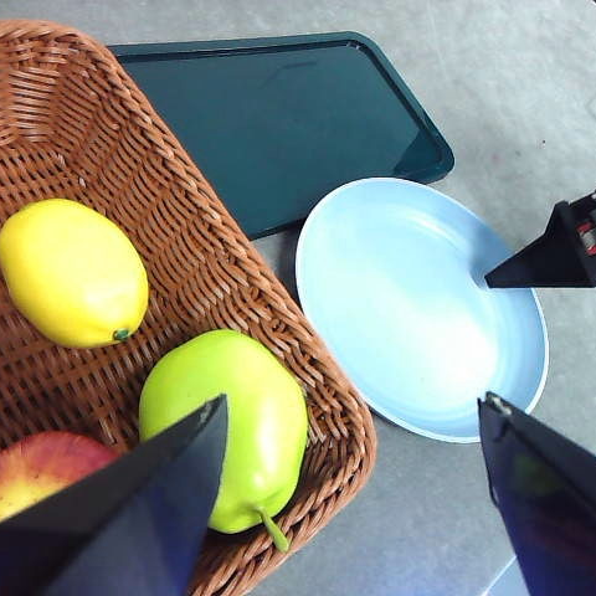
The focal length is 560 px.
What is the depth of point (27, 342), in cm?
27.4
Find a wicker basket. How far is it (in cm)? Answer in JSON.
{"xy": [36, 112], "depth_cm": 32.0}
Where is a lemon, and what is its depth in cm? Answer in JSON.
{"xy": [71, 275], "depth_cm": 24.5}
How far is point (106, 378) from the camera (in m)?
0.286
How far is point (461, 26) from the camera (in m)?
0.643
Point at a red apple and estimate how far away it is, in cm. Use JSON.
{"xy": [18, 477], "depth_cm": 19.0}
